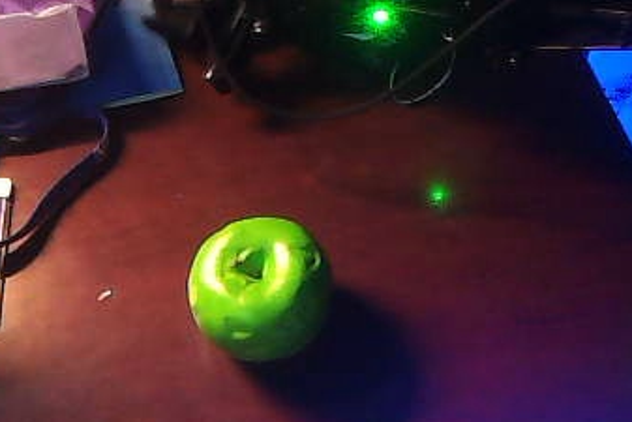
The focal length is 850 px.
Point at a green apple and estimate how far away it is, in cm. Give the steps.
Position in the image: (257, 286)
Edges: (259, 218), (259, 361)
Apparent size = 361 - 218 = 143 px
True size ≈ 7.9 cm
Depth = focal length × true size / apparent size = 850 × 7.9 / 143 = 47.0 cm
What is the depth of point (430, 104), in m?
0.637
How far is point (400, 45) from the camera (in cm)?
55.8
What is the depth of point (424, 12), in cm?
53.9
